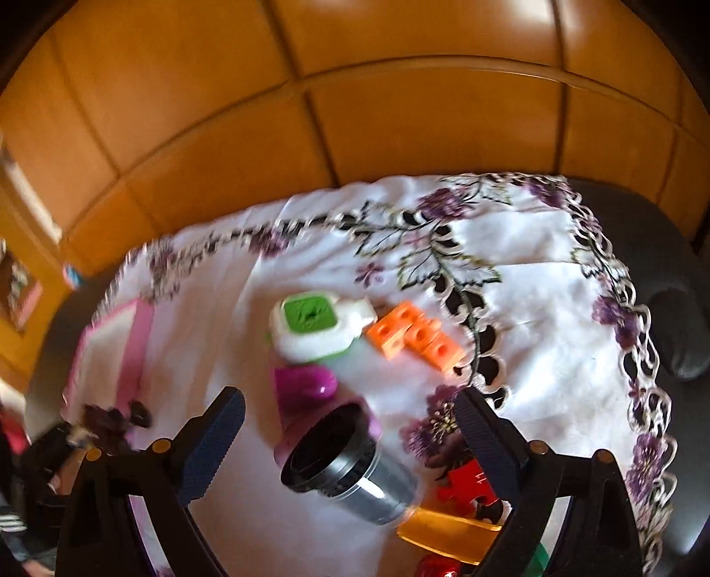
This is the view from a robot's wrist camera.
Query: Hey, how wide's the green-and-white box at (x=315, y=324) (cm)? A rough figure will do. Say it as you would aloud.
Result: five centimetres
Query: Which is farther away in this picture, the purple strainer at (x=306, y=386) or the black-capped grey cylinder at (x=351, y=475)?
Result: the purple strainer
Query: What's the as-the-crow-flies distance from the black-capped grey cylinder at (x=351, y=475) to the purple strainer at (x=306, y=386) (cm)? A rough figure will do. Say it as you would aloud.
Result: eight centimetres
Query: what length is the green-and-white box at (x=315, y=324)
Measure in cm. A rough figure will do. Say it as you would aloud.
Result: eight centimetres
